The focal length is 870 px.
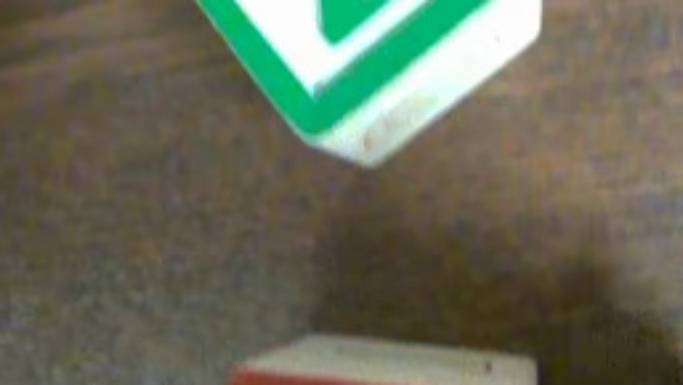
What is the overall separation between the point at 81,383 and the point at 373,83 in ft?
0.22

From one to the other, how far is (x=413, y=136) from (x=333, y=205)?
14 mm

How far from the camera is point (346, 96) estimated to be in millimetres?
86

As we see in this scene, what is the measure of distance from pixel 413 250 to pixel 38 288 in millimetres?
54

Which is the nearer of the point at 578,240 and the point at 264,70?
the point at 264,70

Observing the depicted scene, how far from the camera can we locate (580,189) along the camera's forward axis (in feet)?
0.36

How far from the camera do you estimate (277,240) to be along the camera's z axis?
0.390ft

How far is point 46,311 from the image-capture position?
12.6 cm

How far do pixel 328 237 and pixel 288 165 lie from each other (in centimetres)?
1.1

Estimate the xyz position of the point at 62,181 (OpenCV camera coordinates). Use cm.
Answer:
(-4.0, -0.2, 12.7)

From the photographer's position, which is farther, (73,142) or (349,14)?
(73,142)

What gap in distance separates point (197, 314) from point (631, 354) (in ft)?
0.19

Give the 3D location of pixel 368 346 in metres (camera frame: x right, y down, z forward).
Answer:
(0.004, 0.019, 0.109)

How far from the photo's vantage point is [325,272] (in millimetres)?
117

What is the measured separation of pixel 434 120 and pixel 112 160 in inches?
1.82

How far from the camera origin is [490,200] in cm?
11.3

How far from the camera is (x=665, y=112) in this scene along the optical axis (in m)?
0.11

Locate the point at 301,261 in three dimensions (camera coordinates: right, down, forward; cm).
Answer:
(-0.5, 0.9, 11.8)

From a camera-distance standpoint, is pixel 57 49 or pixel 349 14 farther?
pixel 57 49

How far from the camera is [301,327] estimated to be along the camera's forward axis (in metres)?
0.12

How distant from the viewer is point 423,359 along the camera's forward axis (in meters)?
0.10
